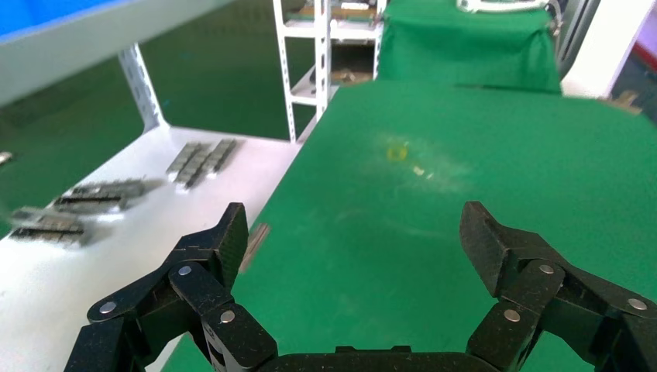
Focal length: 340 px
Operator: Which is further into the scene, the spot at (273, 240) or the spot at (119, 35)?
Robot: The spot at (273, 240)
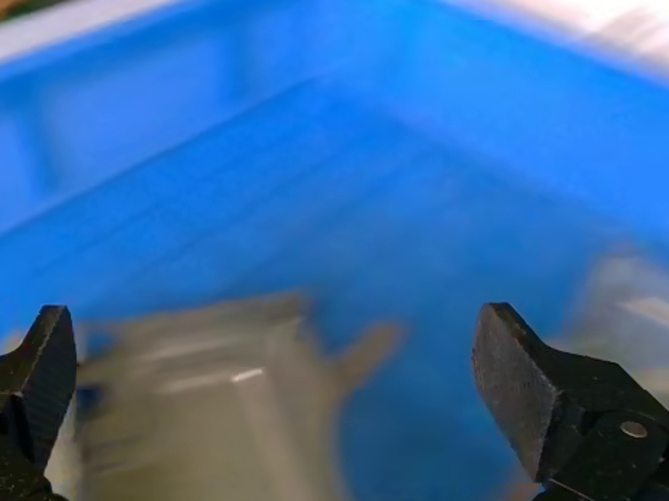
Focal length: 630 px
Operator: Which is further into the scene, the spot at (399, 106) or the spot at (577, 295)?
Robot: The spot at (399, 106)
